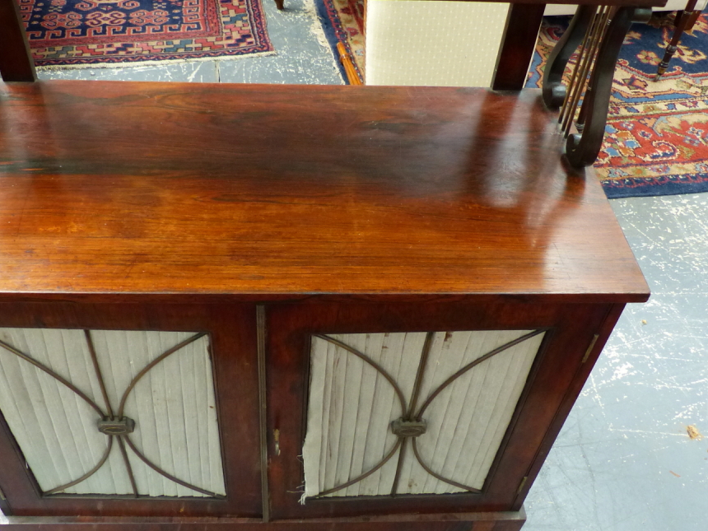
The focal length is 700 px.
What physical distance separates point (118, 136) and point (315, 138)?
1.07ft

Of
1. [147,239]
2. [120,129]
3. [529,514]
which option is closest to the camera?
[147,239]

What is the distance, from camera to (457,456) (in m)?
1.26

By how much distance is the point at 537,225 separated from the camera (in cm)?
107

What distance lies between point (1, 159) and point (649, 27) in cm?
270

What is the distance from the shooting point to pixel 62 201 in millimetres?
1021

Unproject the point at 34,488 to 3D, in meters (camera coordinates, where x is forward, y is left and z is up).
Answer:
(1.25, 0.57, -0.40)

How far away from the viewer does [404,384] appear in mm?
1118

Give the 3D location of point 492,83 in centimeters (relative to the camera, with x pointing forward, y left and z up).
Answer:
(132, -26, 34)

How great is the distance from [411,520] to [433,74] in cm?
100

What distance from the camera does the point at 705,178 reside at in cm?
227

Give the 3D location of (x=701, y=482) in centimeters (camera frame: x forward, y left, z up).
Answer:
(158, -75, -47)

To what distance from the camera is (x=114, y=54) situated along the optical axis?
2470 mm

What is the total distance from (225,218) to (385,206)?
0.24 meters

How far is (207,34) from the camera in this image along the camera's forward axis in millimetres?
2624

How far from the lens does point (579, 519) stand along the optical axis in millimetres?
1504

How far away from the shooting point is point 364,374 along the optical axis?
1.09m

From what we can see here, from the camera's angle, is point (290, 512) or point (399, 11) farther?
point (399, 11)

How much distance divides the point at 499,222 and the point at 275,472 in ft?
1.93

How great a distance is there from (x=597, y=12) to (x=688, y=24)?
71.9 inches

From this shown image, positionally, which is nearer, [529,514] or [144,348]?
[144,348]

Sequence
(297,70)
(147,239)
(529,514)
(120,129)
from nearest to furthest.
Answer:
(147,239) → (120,129) → (529,514) → (297,70)
